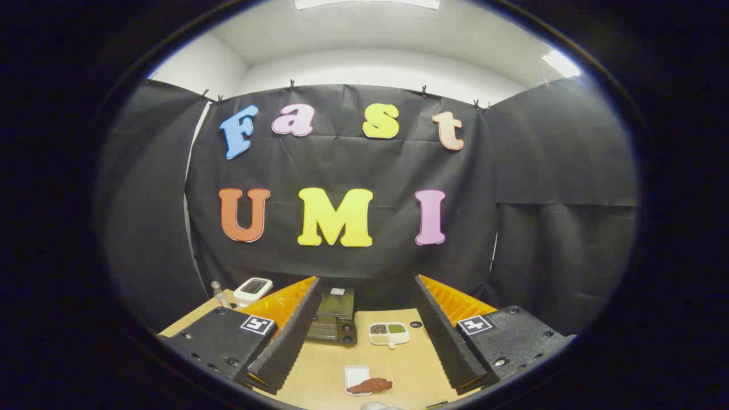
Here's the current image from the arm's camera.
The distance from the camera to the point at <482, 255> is 33.0in.
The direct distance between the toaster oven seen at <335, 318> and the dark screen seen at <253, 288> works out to 17.3in.
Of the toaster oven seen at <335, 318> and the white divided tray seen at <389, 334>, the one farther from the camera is the white divided tray.
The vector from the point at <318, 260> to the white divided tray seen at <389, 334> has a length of 20.0in.
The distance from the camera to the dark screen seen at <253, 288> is 23.9in.
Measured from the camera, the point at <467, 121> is 35.8in away.
